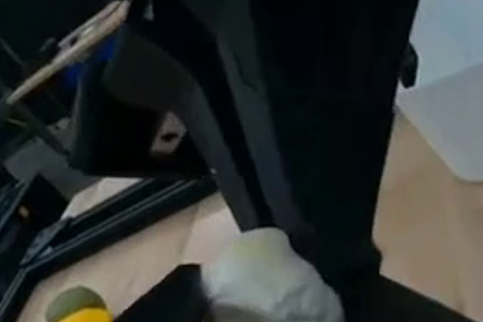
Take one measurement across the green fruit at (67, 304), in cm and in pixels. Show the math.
Actual span ≈ 4.9 cm
Endpoints: (45, 313), (97, 294)
Apparent span = sqrt((97 - 45)^2 + (313 - 294)^2) = 55 px
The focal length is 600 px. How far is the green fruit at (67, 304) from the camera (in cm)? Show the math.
Depth = focal length * actual span / apparent span = 600 * 4.9 / 55 = 53.5 cm
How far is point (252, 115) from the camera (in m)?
0.116
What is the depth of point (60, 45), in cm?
324.7
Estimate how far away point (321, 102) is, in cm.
11.6
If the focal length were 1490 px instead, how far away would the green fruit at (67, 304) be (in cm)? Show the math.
Depth = focal length * actual span / apparent span = 1490 * 4.9 / 55 = 132.7 cm
